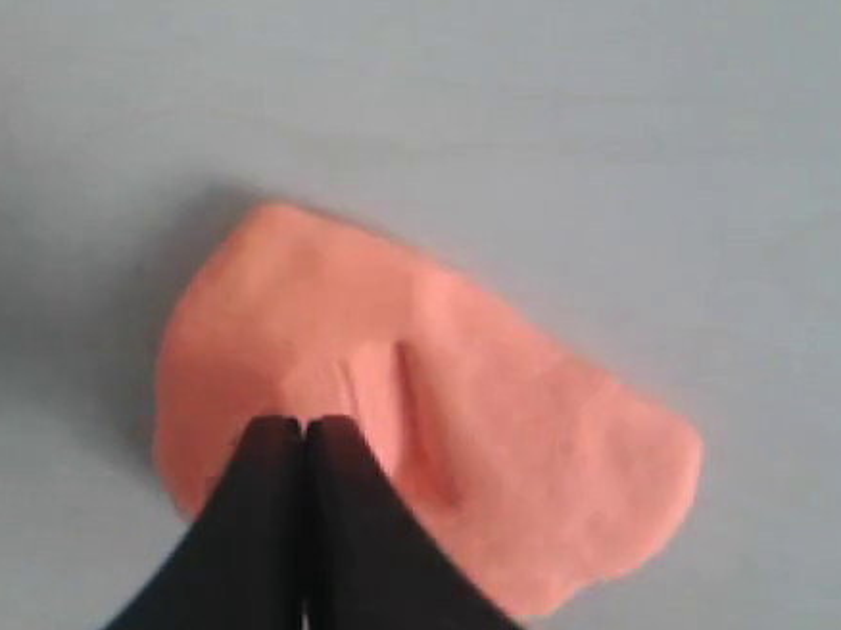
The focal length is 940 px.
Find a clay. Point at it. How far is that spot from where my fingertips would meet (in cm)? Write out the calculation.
Where the fingertips would meet: at (306, 490), depth ≈ 12.0 cm
Clay: at (548, 477), depth ≈ 12.4 cm
Ahead = object depth - fingertip depth = 12.4 - 12.0 = 0.4 cm
Right of the fingertips ≈ 3.2 cm
Down from the fingertips ≈ -0.1 cm
Straight-line distance = sqrt(ahead^2 + right^2 + down^2) = sqrt(0.4^2 + 3.2^2 + (-0.1)^2) = 3.2 cm
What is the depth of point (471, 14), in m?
0.134
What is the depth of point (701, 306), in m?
0.131
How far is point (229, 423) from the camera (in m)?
0.133
